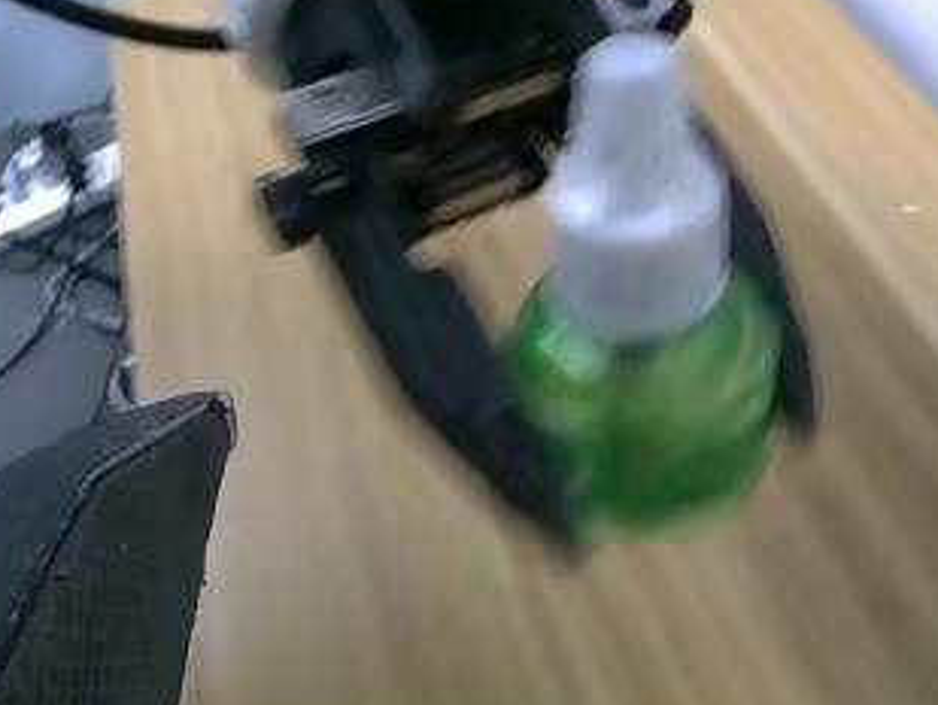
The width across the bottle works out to 35 millimetres.
